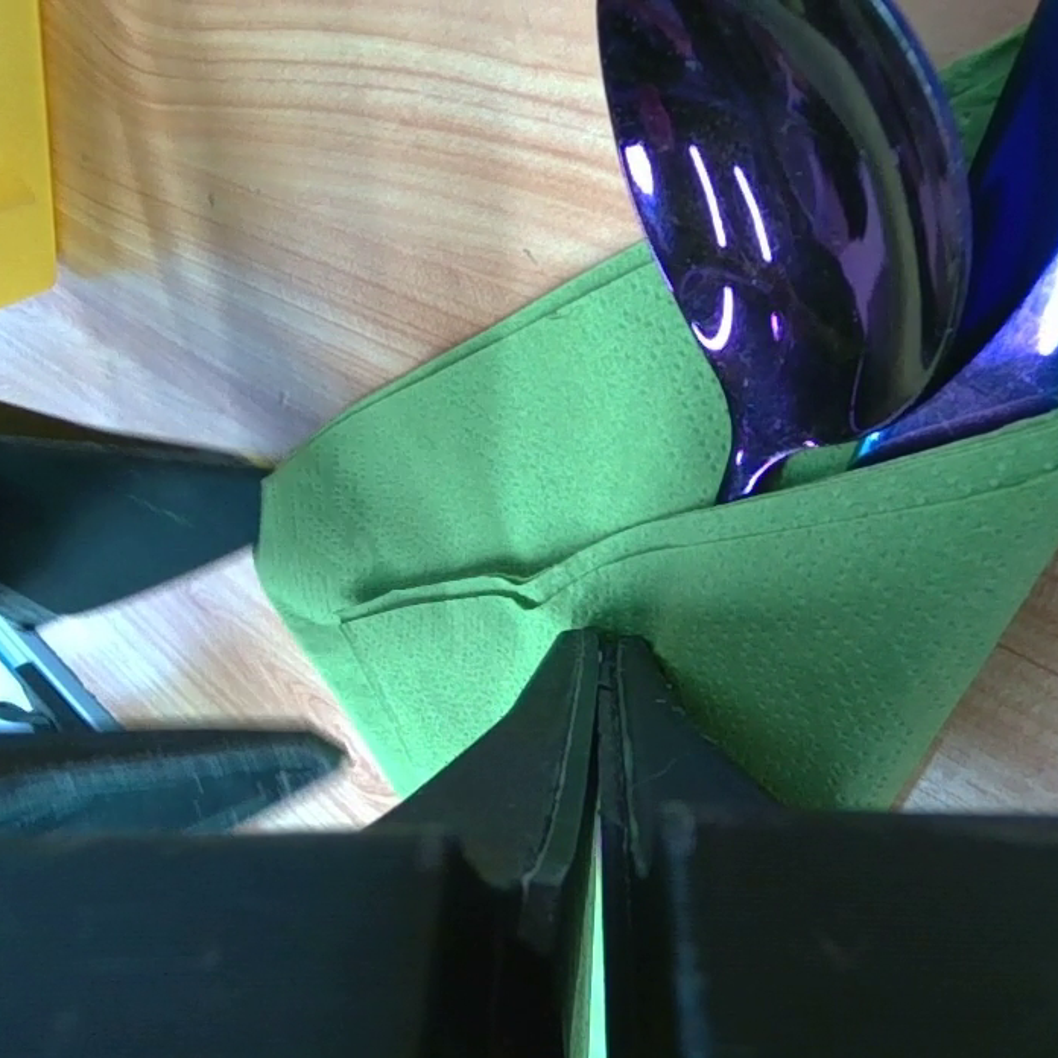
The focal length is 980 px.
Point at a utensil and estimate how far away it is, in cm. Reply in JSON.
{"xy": [785, 126], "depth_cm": 8.3}
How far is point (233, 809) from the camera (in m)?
0.15
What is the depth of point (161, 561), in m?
0.20
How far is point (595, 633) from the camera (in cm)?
14.4
